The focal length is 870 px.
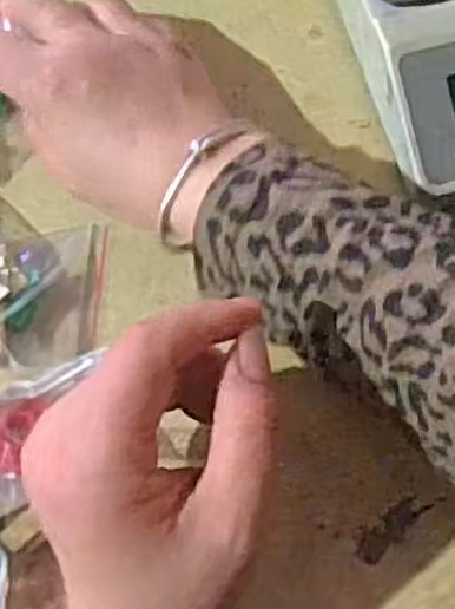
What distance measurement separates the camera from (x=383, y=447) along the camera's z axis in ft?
1.28

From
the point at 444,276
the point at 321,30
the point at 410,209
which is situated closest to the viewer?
the point at 444,276

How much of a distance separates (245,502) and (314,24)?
28.1cm

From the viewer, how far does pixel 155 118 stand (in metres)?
0.38

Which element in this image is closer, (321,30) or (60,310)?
(60,310)

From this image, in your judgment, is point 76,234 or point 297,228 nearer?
point 297,228

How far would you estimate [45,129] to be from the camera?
1.281ft

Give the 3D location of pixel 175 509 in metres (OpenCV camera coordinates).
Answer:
(-0.016, 0.063, 0.287)

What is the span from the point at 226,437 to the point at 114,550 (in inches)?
1.83

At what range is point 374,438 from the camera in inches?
15.40

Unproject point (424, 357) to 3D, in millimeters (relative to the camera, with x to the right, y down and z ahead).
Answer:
(69, 18, 305)

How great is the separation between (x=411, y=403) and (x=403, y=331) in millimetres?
26

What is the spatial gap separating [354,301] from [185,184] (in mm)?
93

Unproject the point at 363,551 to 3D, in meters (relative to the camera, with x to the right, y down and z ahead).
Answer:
(0.059, 0.104, 0.383)

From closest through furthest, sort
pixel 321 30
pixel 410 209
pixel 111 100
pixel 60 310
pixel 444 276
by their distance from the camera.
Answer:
1. pixel 444 276
2. pixel 410 209
3. pixel 111 100
4. pixel 60 310
5. pixel 321 30

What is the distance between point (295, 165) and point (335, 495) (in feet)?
0.47

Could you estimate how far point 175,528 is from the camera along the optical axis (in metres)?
0.29

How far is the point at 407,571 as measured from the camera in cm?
38.0

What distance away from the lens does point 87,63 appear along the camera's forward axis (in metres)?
0.38

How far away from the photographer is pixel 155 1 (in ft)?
1.55

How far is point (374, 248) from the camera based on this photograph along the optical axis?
0.32 meters
